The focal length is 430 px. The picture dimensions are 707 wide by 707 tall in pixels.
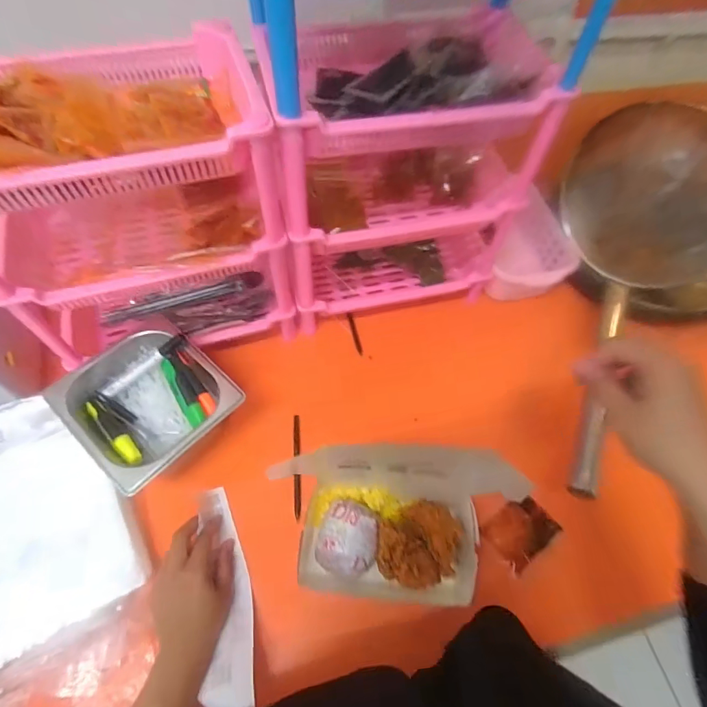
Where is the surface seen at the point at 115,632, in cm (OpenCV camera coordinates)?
(-25.2, 29.5, 45.5)

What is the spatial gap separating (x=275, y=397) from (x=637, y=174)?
0.705 meters

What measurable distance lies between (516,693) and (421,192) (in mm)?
573

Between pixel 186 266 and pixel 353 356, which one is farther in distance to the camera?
pixel 353 356

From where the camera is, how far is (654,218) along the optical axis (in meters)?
0.754

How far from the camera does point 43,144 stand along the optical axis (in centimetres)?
38.8

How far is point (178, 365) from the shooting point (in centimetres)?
54.2

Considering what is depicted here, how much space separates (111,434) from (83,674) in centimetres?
24.4

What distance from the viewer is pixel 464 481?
505mm

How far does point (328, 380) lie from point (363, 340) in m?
0.087

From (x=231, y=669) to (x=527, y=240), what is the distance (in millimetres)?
739

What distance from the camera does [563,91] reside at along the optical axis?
1.399 ft

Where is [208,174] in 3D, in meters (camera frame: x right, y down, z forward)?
(-0.137, -0.169, 0.418)

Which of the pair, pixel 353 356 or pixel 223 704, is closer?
pixel 223 704

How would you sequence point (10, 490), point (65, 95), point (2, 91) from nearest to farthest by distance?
point (2, 91), point (65, 95), point (10, 490)

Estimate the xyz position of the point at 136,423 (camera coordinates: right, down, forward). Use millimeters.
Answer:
(-266, 87, 534)

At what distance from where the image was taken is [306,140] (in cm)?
41.8

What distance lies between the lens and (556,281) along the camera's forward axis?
0.702 meters

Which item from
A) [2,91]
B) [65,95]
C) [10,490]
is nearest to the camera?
[2,91]

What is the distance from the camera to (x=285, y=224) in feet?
1.592

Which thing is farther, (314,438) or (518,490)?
(314,438)

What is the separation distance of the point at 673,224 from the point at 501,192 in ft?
1.283

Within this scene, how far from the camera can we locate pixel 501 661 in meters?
0.382
